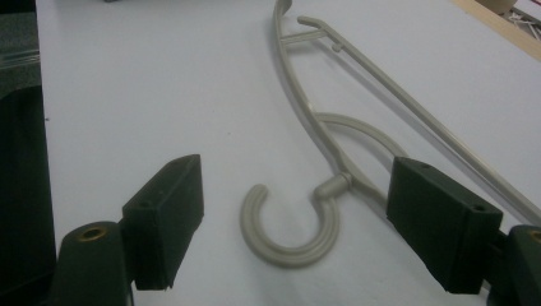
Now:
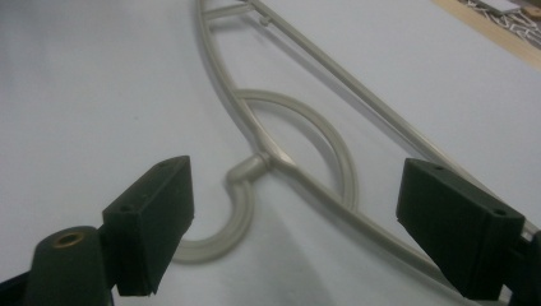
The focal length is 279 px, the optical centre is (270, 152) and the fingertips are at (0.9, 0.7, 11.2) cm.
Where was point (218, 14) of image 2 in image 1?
[294, 39]
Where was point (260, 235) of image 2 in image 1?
[346, 247]
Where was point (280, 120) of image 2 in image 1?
[356, 143]
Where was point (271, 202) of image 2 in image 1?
[352, 218]
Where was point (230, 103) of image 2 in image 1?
[310, 125]
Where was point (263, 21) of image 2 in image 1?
[335, 47]
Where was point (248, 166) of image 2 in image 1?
[333, 185]
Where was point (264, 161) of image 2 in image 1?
[347, 181]
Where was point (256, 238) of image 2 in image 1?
[342, 250]
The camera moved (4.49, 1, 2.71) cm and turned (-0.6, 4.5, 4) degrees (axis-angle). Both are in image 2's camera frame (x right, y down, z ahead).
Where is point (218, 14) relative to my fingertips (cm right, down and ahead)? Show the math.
In image 1: (294, 39)
Lens distortion: small
Corrected for the turn = (294, 39) rotated by (0.6, -4.5, -4) degrees = (264, 35)
Shift in x = 264 - 218 = 46 px
Pixels from centre = 264 - 270 = -6 px
Depth = (focal length · move right - pixels from centre · move ahead) / shift = (279 · 4.49 - (-6) · 2.71) / 46 = (1252.71 - (-16.26)) / 46 = 1268.97 / 46 = 27.6 cm
Right of the camera ≈ -5.1 cm
Down from the camera ≈ -13.8 cm
Offset = (right, down, depth) - fingertips = (-5.1, -13.8, 27.6) - (0.9, 0.7, 11.2) = (-6.0, -14.5, 16.4) cm
Between the fingers? no
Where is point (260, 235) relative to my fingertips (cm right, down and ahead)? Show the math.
In image 1: (346, 247)
Lens distortion: small
Corrected for the turn = (346, 247) rotated by (0.6, -4.5, -4) degrees = (329, 237)
Shift in x = 329 - 260 = 69 px
Pixels from centre = 329 - 270 = 59 px
Depth = (focal length · move right - pixels from centre · move ahead) / shift = (279 · 4.49 - 59 · 2.71) / 69 = (1252.71 - 159.89) / 69 = 1092.82 / 69 = 15.8 cm
Right of the camera = (x - centre x) · depth / focal length = (260 - 270) · 15.8 / 279 = -0.6 cm
Down from the camera = (y - centre y) · depth / focal length = (235 - 152) · 15.8 / 279 = 4.7 cm
Offset = (right, down, depth) - fingertips = (-0.6, 4.7, 15.8) - (0.9, 0.7, 11.2) = (-1.5, 4.0, 4.6) cm
Between the fingers? no
